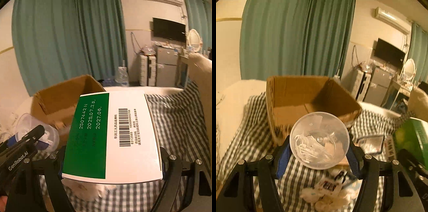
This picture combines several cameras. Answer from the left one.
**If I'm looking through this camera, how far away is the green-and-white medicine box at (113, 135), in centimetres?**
Somewhere near 8.5cm.

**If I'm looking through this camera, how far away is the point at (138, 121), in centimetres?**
Somewhere near 9.0cm.

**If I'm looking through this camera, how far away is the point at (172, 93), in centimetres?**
Somewhere near 48.4cm.

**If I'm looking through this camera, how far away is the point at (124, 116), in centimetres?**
Somewhere near 9.6cm.

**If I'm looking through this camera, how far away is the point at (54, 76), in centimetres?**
Somewhere near 115.9cm.

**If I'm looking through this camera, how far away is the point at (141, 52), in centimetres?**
Somewhere near 158.1cm.

